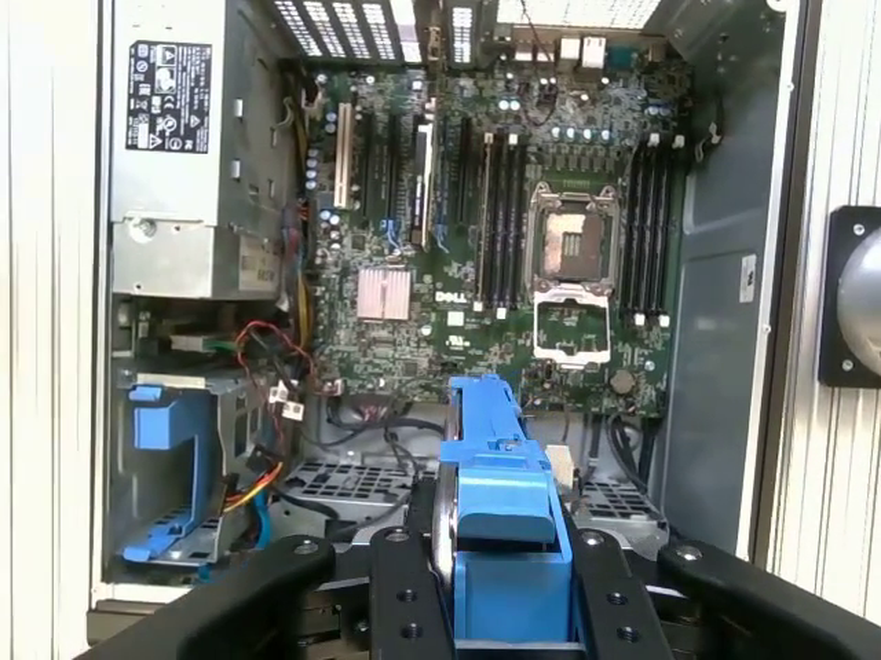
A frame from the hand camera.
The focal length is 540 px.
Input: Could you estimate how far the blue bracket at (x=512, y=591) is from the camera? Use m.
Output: 0.094 m
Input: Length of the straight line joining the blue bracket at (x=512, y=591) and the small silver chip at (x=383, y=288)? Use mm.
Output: 382 mm
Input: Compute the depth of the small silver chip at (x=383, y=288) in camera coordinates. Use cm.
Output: 46.1 cm
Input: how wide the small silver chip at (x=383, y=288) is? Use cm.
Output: 4.4 cm
